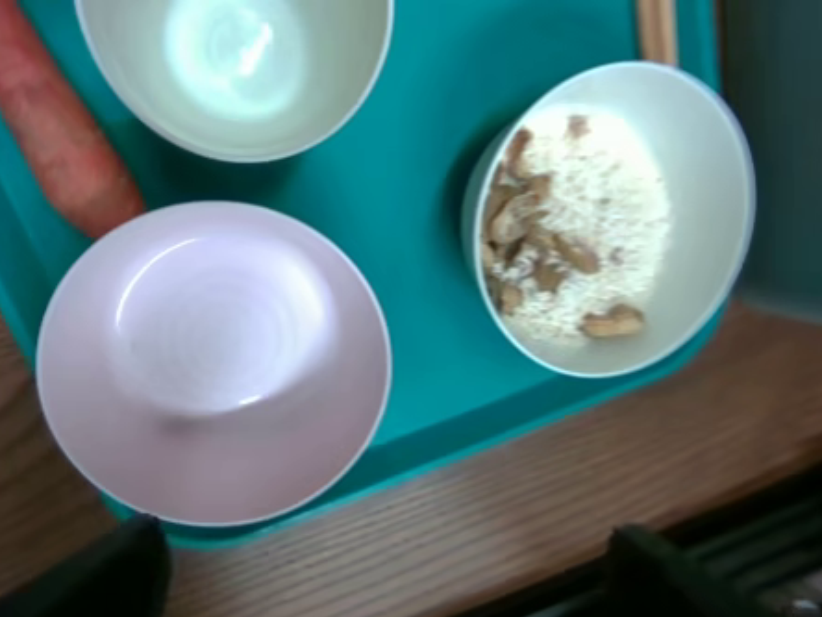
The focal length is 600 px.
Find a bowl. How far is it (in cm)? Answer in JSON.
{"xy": [215, 349], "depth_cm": 25.4}
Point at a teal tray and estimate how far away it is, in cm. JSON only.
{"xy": [484, 52], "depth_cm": 24.8}
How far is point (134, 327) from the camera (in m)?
0.241
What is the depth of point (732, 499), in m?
0.359
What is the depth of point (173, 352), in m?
0.249
